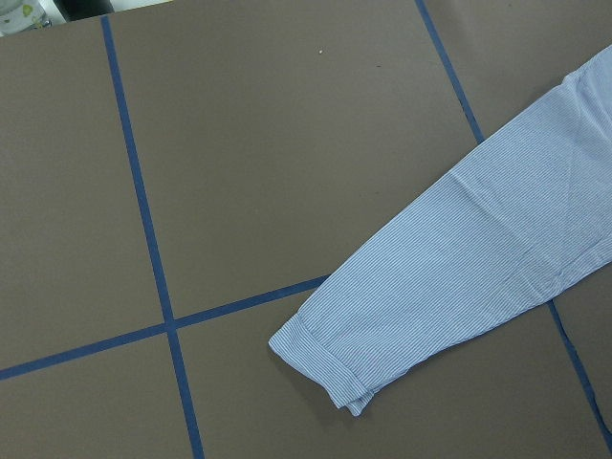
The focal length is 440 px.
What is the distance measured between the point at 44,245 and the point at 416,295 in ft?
1.32

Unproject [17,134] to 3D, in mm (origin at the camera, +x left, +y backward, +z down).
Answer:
(330, -506, -112)

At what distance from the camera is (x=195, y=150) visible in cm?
51.4

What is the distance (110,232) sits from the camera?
0.48 m

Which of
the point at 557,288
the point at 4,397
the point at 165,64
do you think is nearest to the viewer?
the point at 4,397

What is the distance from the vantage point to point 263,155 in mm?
517

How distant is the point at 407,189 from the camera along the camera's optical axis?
1.694 ft

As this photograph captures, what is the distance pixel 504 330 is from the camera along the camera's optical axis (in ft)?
1.57

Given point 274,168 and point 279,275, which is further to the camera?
point 274,168

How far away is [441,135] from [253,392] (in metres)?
0.36

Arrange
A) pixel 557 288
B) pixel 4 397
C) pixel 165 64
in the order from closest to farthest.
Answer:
pixel 4 397
pixel 557 288
pixel 165 64

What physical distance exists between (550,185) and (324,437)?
385 mm

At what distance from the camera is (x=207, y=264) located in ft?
1.57

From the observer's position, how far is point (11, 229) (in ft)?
1.57

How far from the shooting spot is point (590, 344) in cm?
48.0

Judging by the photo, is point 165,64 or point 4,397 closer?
point 4,397

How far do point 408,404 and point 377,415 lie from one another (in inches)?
1.36

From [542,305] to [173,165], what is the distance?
44.0 centimetres

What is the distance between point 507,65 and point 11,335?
0.65 meters

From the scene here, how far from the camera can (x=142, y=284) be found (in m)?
0.47

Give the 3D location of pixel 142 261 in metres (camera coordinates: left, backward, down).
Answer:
(0.176, -0.477, 0.032)

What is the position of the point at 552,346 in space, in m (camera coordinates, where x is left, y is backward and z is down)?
(-0.264, -0.477, 0.123)

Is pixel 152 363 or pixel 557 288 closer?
pixel 152 363
